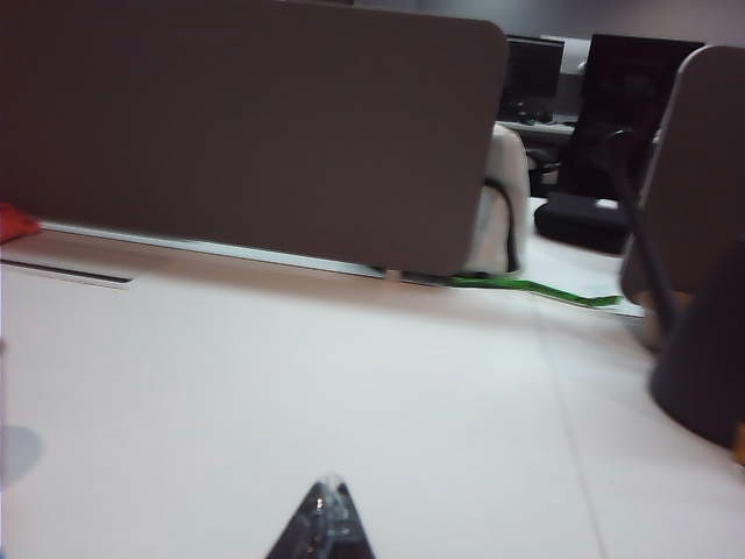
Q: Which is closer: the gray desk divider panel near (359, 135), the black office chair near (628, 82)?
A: the gray desk divider panel
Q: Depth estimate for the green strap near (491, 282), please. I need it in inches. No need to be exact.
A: ~30 inches
